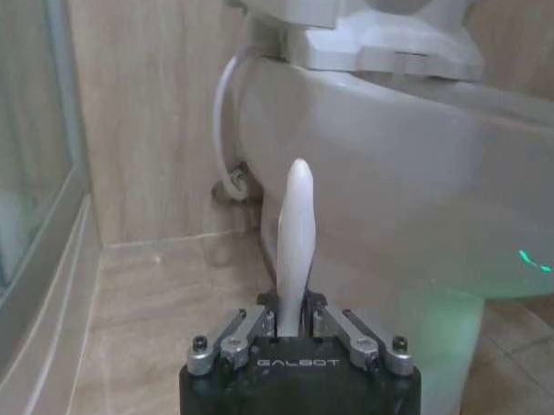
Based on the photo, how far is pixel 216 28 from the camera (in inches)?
30.52

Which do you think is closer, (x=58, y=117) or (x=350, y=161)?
(x=350, y=161)

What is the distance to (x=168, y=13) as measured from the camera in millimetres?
727

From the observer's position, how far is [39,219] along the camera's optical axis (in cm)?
58.4

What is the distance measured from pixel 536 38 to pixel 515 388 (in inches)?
25.61

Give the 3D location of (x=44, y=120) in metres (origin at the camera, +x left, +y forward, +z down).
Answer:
(0.465, 0.596, -0.130)

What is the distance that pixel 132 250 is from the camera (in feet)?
2.91

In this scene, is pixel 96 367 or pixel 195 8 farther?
pixel 195 8

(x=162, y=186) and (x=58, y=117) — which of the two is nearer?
(x=58, y=117)

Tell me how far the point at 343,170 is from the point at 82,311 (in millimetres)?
611

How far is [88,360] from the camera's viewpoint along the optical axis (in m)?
0.61

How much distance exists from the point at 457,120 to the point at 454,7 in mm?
393

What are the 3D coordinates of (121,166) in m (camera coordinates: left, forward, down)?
(0.418, 0.801, -0.082)

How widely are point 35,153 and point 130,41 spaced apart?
28.0 cm

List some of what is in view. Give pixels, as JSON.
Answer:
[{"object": "toilet brush", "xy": [295, 234]}]

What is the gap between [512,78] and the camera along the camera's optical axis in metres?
0.81

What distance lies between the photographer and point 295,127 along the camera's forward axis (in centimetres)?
49.7

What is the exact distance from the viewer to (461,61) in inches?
22.91
